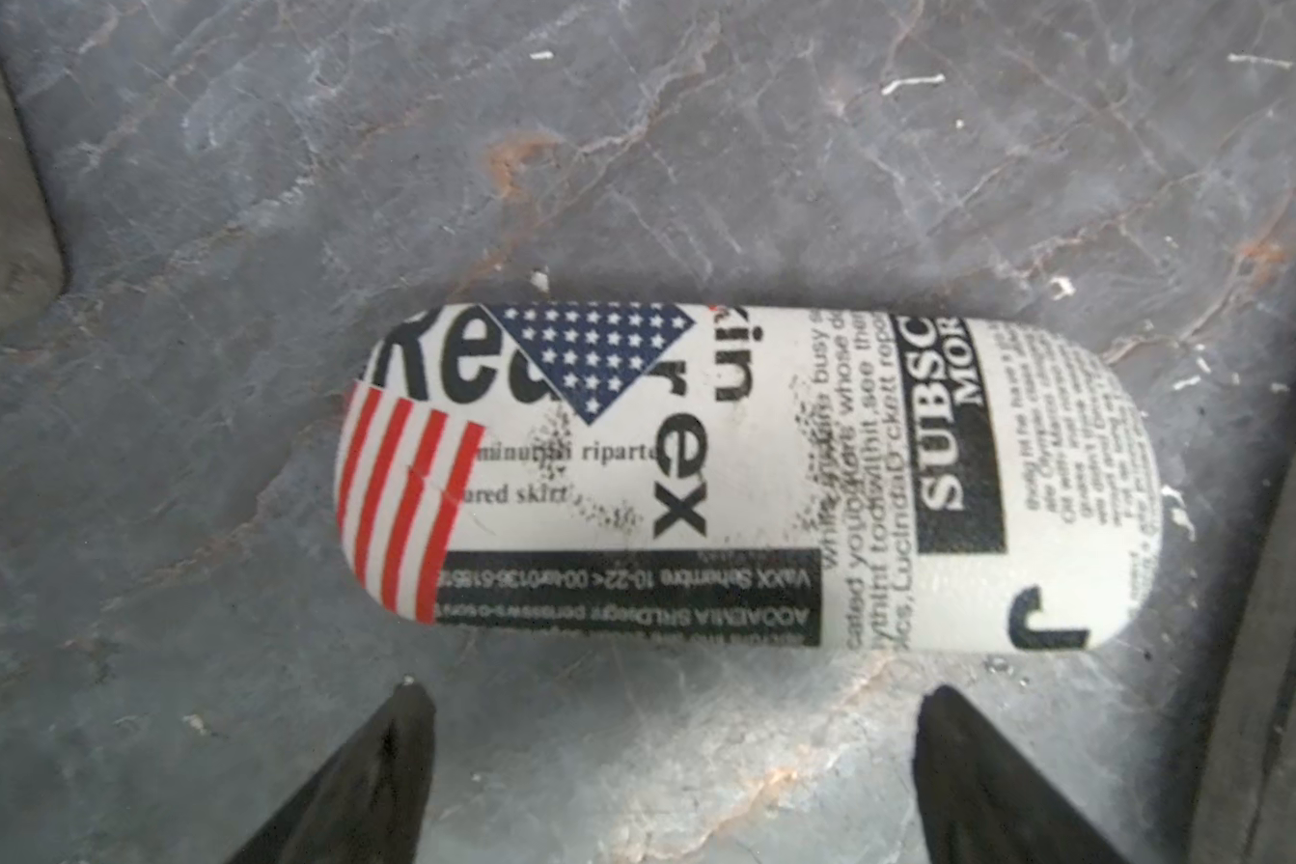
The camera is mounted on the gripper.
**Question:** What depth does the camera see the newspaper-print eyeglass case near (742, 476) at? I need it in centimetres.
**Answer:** Approx. 11.9 cm

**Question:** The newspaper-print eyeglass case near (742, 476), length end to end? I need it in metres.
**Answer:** Approx. 0.157 m

